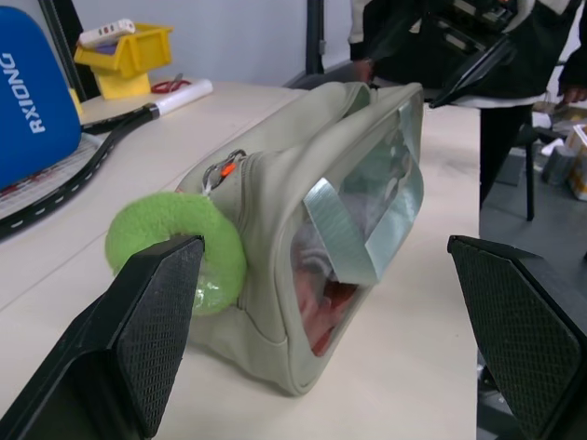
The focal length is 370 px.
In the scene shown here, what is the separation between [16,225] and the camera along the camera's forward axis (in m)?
0.40

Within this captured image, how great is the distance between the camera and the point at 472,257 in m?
0.09

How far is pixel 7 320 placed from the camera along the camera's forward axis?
0.998 ft

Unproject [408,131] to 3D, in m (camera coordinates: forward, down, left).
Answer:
(0.284, -0.068, -0.089)

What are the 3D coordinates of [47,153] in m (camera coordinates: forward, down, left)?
(0.489, -0.088, 0.327)

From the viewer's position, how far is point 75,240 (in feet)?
1.28

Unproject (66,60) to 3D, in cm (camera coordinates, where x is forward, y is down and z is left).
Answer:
(87.2, -38.0, 53.9)

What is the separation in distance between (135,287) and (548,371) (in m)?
0.07

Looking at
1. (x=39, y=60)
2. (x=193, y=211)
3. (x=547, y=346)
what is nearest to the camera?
(x=547, y=346)

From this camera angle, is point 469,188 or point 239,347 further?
point 469,188

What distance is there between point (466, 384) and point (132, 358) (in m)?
0.25

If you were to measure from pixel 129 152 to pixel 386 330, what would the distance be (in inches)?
18.29

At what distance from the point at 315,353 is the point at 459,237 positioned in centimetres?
16.4

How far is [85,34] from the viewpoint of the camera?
0.72 meters

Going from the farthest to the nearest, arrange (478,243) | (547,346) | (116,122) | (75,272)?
(116,122) > (75,272) > (478,243) > (547,346)

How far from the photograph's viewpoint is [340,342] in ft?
0.90

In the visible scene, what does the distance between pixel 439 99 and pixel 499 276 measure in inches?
9.28

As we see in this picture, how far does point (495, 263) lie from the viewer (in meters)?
0.08

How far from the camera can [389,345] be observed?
0.890ft

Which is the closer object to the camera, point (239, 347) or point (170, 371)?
point (170, 371)

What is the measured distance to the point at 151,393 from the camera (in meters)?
0.07

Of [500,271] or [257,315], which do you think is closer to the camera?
[500,271]

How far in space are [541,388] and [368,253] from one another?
7.11 inches
